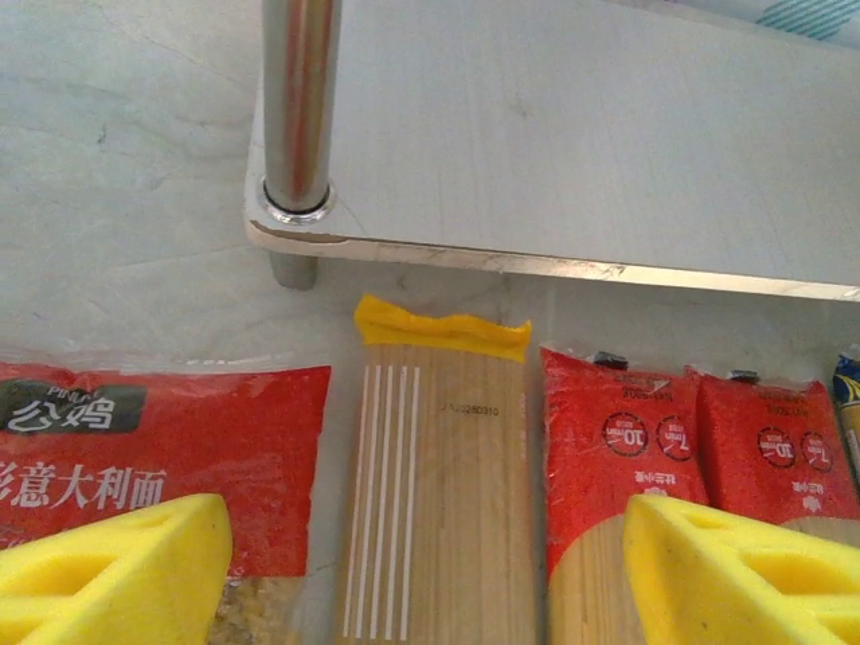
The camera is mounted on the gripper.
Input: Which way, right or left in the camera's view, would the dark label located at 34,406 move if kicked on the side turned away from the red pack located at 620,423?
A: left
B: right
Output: B
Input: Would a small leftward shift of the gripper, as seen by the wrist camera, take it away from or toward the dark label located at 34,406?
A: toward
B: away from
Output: A
